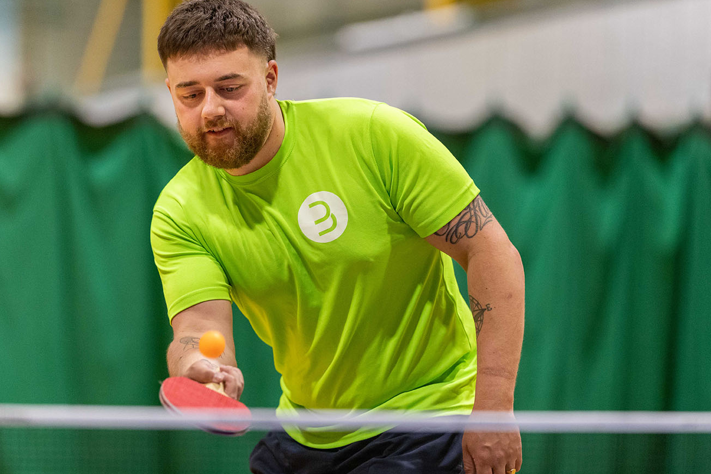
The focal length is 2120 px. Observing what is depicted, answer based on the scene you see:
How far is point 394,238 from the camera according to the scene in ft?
17.4

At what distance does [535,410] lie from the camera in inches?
415

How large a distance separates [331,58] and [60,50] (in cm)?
343

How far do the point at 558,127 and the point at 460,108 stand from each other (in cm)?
115

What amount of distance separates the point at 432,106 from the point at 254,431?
335 centimetres

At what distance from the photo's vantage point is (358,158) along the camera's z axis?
535 centimetres

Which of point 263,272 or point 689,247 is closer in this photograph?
point 263,272

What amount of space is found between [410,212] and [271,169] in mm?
434

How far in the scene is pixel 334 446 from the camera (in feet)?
18.1

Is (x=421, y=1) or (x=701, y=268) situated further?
(x=421, y=1)

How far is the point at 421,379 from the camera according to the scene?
5.47 metres

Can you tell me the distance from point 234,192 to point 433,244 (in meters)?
0.61

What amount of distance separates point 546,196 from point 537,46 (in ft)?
3.53

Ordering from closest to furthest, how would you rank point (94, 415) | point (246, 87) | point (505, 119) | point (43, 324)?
point (94, 415) → point (246, 87) → point (43, 324) → point (505, 119)

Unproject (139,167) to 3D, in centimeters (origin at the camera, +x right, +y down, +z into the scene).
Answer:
(-98, -32, 968)

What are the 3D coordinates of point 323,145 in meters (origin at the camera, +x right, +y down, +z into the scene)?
(-0.08, -0.24, 5.45)

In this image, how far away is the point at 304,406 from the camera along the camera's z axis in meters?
5.77

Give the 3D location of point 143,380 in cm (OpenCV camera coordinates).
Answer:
(-94, 64, 944)

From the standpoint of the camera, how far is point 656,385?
10605 millimetres

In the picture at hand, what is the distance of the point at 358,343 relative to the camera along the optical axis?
5410mm

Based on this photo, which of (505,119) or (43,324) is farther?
(505,119)

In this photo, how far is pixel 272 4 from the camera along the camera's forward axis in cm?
1334

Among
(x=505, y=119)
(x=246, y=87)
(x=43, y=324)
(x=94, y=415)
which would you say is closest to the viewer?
(x=94, y=415)
